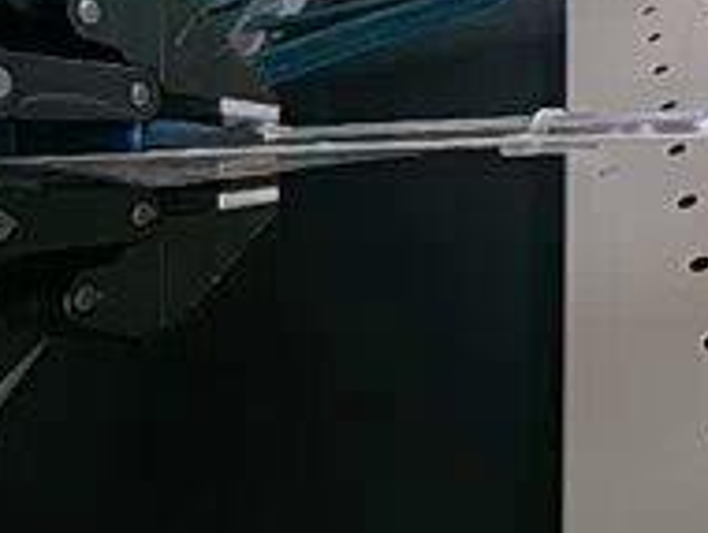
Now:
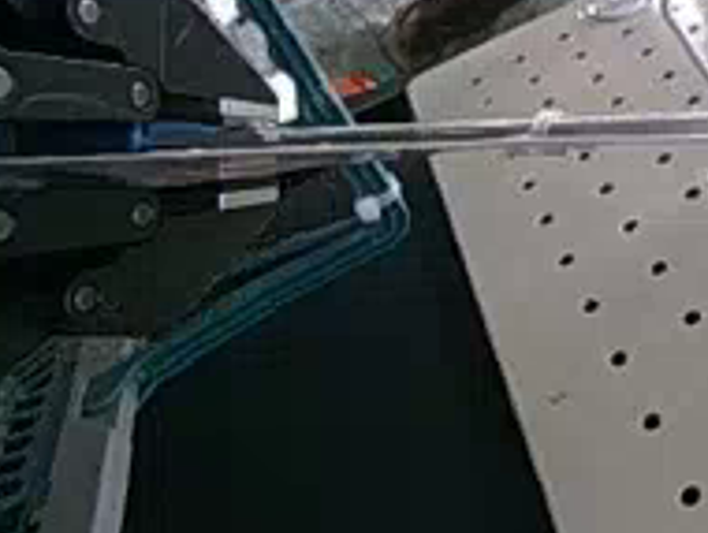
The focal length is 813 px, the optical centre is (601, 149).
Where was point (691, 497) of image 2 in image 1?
[704, 271]
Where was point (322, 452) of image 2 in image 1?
[394, 193]
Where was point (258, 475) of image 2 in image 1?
[338, 199]
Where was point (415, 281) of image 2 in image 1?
[521, 81]
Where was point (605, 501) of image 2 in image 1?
[619, 255]
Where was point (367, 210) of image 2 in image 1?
out of view
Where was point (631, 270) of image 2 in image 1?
out of view
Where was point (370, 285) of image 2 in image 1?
[482, 80]
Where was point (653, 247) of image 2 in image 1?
out of view
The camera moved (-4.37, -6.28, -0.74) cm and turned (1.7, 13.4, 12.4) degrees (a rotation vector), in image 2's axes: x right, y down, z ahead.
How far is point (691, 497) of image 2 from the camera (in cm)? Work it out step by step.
In image 1: (704, 271)
Lens distortion: small
Without the rotation = (704, 271) rotated by (-1.7, -13.4, -12.4) degrees = (541, 290)
Disparity in y = 290 − 497 = -207 px
Pixels from centre = 290 − 149 = 141 px
Depth = (focal length × move down − pixels from centre × move ahead) ÷ disparity = (813 × (-6.28) − 141 × (-0.74)) ÷ (-207) = (-5105.64 − (-104.34)) ÷ (-207) = -5001.3 ÷ (-207) = 24.2 cm
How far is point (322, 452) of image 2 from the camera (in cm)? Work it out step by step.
In image 1: (394, 193)
Lens distortion: small
Without the rotation = (394, 193) rotated by (-1.7, -13.4, -12.4) degrees = (194, 292)
Disparity in y = 292 − 452 = -160 px
Pixels from centre = 292 − 149 = 143 px
Depth = (focal length × move down − pixels from centre × move ahead) ÷ disparity = (813 × (-6.28) − 143 × (-0.74)) ÷ (-160) = (-5105.64 − (-105.82)) ÷ (-160) = -4999.82 ÷ (-160) = 31.2 cm
